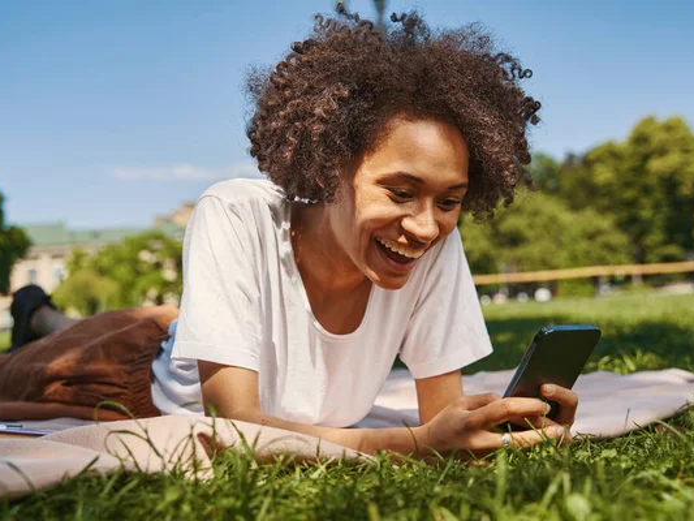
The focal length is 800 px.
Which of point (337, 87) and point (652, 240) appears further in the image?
point (652, 240)

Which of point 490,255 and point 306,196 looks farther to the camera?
point 490,255

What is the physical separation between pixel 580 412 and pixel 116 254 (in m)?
46.4

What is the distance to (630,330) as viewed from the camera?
801 cm

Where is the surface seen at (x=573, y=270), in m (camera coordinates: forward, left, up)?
(41.97, -11.87, -0.51)

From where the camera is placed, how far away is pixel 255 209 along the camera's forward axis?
295cm

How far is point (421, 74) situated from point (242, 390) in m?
1.20

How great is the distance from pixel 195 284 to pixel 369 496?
1.16 meters

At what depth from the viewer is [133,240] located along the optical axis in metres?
45.2

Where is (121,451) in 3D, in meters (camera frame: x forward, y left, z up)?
(2.01, 0.57, -0.48)

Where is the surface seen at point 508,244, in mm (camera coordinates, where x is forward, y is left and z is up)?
(49484, -9981, 1007)

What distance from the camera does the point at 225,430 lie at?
215cm

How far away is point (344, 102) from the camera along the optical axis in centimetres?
272

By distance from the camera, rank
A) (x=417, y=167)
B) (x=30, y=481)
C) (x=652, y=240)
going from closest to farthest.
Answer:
1. (x=30, y=481)
2. (x=417, y=167)
3. (x=652, y=240)

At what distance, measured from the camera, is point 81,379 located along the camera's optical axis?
3753 mm

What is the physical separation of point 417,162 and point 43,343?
243cm

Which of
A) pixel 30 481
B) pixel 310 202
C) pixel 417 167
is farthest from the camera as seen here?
pixel 310 202

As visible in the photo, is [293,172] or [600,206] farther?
[600,206]

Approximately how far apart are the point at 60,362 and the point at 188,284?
4.81 ft

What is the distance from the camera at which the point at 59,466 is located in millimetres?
1779

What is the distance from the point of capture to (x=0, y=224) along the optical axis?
4305 centimetres

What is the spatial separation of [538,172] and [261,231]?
66.7 metres

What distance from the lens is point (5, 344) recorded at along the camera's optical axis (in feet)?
53.4
